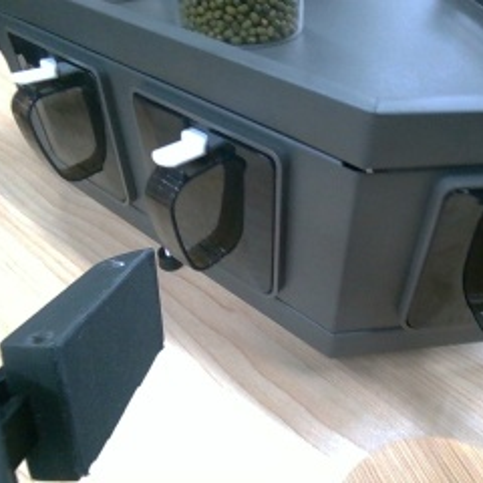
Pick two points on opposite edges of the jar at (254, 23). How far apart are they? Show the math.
True span ~ 6.0 cm
Edge pixels: (182, 23), (300, 23)
Span in the image = 300 - 182 = 118 px
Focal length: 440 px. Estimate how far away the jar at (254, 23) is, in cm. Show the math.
Depth = focal length * true span / span in the image = 440 * 6.0 / 118 = 22.4 cm
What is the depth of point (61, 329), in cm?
6.5
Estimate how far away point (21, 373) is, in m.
0.062
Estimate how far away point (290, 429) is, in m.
0.201
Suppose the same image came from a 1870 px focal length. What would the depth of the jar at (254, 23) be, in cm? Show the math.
Depth = focal length * true span / span in the image = 1870 * 6.0 / 118 = 95.1 cm
